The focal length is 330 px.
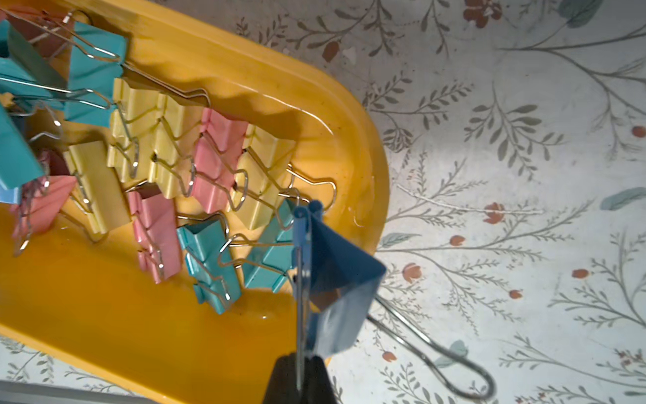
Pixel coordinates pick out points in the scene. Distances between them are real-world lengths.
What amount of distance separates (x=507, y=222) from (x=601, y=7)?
112mm

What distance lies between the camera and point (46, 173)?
0.183 meters

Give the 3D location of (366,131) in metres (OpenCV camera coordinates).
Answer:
(0.016, -0.025, 0.126)

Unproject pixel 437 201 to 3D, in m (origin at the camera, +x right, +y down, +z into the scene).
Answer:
(0.066, -0.001, 0.201)

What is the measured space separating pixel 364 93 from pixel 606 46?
0.124 meters

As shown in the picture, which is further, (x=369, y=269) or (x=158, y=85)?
(x=158, y=85)

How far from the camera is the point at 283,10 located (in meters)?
0.178

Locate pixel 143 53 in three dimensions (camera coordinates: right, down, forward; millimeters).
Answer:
(-104, -80, 182)

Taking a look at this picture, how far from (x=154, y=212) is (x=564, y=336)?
10.15 inches

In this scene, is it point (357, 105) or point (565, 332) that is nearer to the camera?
point (357, 105)

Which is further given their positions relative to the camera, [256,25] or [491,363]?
[491,363]

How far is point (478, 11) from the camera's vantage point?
0.175 meters

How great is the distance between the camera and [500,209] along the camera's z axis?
0.657 ft

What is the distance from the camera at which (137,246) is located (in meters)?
0.213

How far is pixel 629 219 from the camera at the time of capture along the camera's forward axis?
0.650 feet

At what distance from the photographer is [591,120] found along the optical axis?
0.186m

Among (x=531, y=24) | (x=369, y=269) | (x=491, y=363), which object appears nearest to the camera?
(x=369, y=269)

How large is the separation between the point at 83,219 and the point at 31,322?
65mm

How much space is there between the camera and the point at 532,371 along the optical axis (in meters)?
0.225

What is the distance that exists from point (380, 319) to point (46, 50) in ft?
0.794

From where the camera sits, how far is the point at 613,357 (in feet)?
0.719

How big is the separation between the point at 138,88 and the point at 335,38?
0.362 feet

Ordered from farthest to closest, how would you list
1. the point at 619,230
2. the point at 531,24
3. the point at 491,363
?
the point at 491,363 > the point at 619,230 > the point at 531,24
